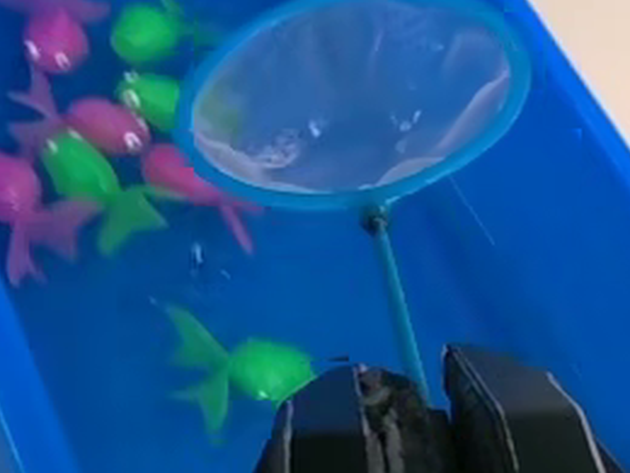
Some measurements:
[request] How far does the camera sit from the toy fish seen at (59,163) in cm? Leave out the unit.
[reply] 25.6
[request] Camera-to-point (459,73) range in cm? Leave out the unit.
[reply] 20.8
[request] distance from camera to point (543,457) in cm? Leave out the unit.
[reply] 6.7
[request] depth from camera for point (209,141)
Report lengths in cm. Leave out the unit.
[reply] 20.5
[request] Depth reading at point (430,120) in cm? Leave out the unit.
[reply] 20.3
[request] I wonder if point (442,8) is further away from the camera than point (534,335).
[reply] Nope
[request] Camera distance of point (388,8) in cm? Leave out the unit.
[reply] 22.2
[request] Determine the distance from point (534,335) to the toy fish seen at (59,163). Report lengths in cm. Leave out the unit.
[reply] 15.0
